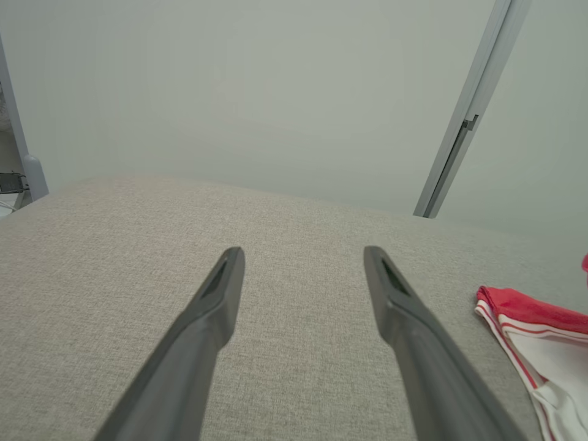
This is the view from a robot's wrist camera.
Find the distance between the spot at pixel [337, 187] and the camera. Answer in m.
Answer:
roughly 0.70 metres
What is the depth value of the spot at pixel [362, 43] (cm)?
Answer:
roughly 53 centimetres
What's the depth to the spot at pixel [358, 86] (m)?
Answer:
roughly 0.58 metres
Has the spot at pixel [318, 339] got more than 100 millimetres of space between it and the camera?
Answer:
yes
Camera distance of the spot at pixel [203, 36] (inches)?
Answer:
roughly 21 inches
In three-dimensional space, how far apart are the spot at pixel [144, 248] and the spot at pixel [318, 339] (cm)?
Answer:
roughly 19 centimetres
